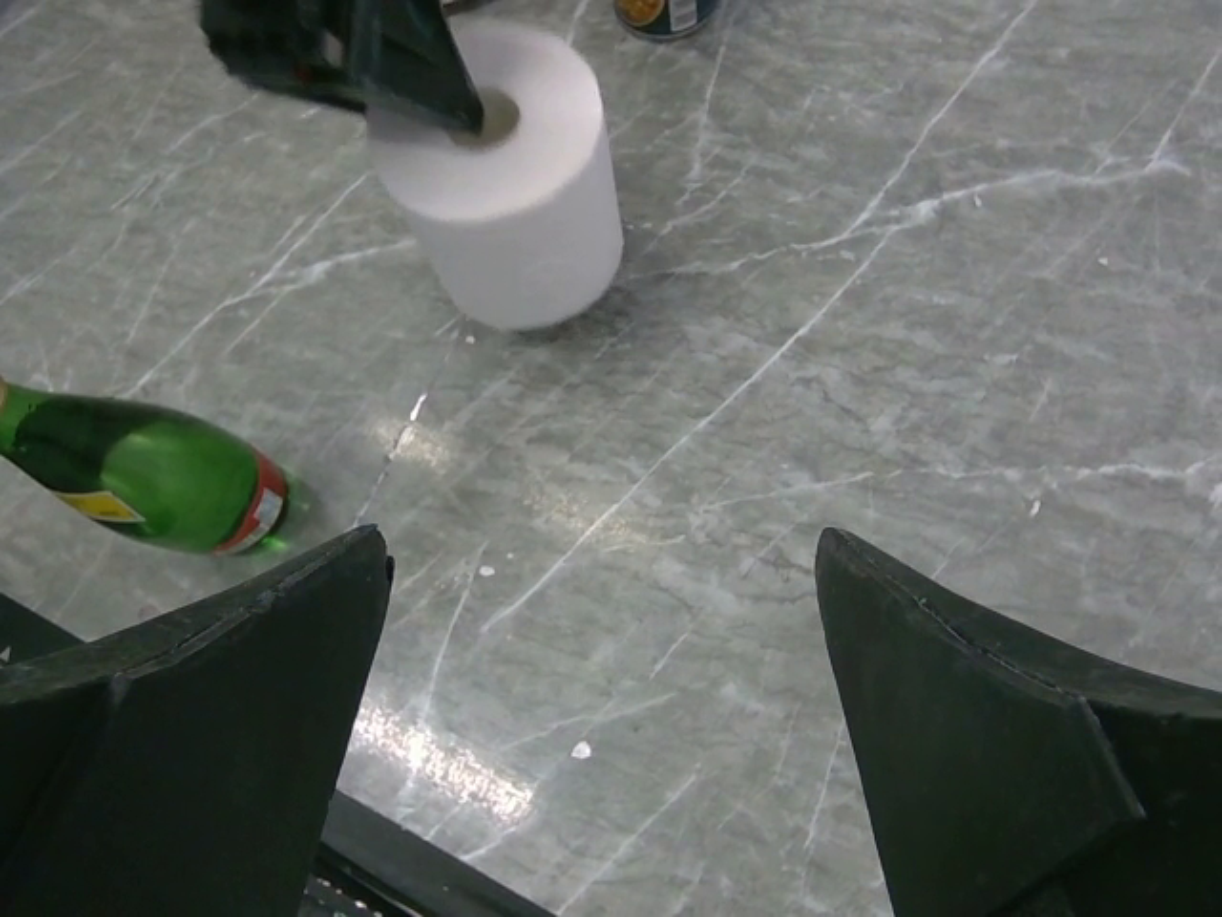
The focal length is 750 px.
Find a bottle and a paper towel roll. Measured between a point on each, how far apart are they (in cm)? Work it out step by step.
Bottle: pixel (149, 472), depth ≈ 33.9 cm
Paper towel roll: pixel (510, 211), depth ≈ 31.8 cm
Gap in the image plane ≈ 20.2 cm
Depth gap = 33.9 - 31.8 = 2.1 cm
Straight-line distance = √(gap in the image plane² + depth gap²) = √(20.2² + 2.1²) = 20.3 cm
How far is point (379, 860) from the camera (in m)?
0.378
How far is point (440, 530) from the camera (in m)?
0.423
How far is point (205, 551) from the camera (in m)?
0.394
